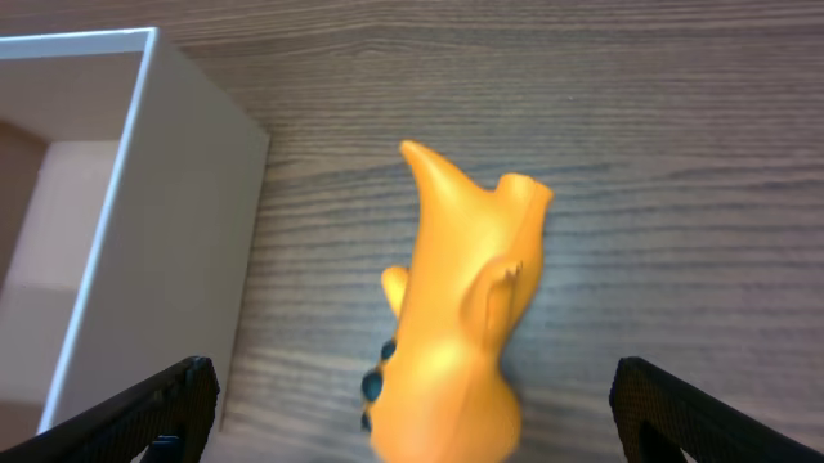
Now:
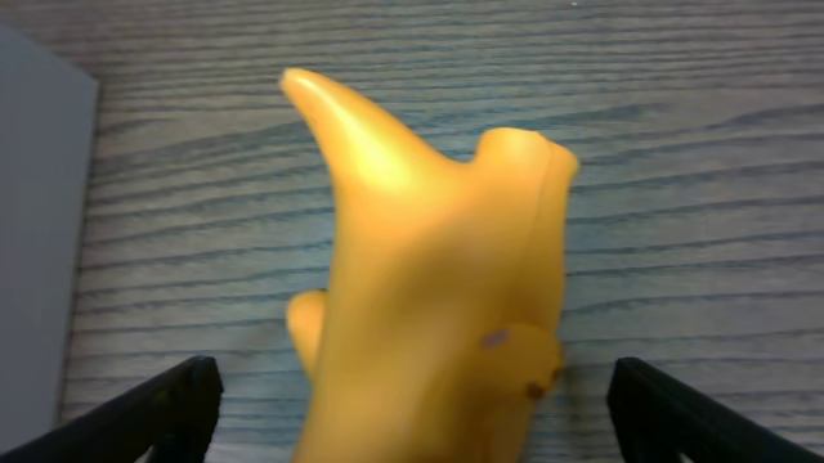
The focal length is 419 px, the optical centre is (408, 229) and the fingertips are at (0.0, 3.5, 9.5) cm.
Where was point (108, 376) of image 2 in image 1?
[267, 313]
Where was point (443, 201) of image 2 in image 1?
[476, 207]
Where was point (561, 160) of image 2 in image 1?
[542, 192]
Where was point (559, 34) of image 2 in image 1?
[559, 117]
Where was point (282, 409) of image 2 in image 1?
[373, 338]
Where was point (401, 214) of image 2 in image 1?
[455, 212]
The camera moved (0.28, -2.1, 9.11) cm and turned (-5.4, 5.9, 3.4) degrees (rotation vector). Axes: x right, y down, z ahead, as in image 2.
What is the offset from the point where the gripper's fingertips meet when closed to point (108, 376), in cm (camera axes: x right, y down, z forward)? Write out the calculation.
In image 1: (267, 313)
Lens distortion: small
With the camera's turn undone = (267, 313) rotated by (5.4, -5.9, -3.4) degrees = (224, 285)
Parallax in x = 224 - 108 = 116 px
Pixels from centre = 224 - 408 = -184 px
Depth = (focal length * move right - pixels from centre * move ahead) / parallax = (419 * 0.28 - (-184) * 9.11) / 116 = (117.32 - (-1676.24)) / 116 = 1793.56 / 116 = 15.5 cm
Right of the camera = (x - centre x) * depth / focal length = (108 - 408) * 15.5 / 419 = -11.1 cm
Down from the camera = (y - centre y) * depth / focal length = (376 - 229) * 15.5 / 419 = 5.4 cm
Offset = (right, down, depth) - fingertips = (-11.1, 5.4, 15.5) - (0.0, 3.5, 9.5) = (-11.1, 1.9, 6.0) cm
Between the fingers? no
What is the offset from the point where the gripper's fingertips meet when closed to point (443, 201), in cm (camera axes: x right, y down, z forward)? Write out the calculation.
In image 1: (476, 207)
Lens distortion: small
With the camera's turn undone = (476, 207) rotated by (5.4, -5.9, -3.4) degrees = (430, 165)
Parallax in y = 165 - 201 = -36 px
Pixels from centre = 165 - 229 = -64 px
Depth = (focal length * move down - pixels from centre * move ahead) / parallax = (419 * (-2.1) - (-64) * 9.11) / (-36) = (-879.9 - (-583.04)) / (-36) = -296.86 / (-36) = 8.2 cm
Right of the camera = (x - centre x) * depth / focal length = (443 - 408) * 8.2 / 419 = 0.7 cm
Down from the camera = (y - centre y) * depth / focal length = (201 - 229) * 8.2 / 419 = -0.5 cm
Offset = (right, down, depth) - fingertips = (0.7, -0.5, 8.2) - (0.0, 3.5, 9.5) = (0.7, -4.0, -1.3) cm
Between the fingers? no
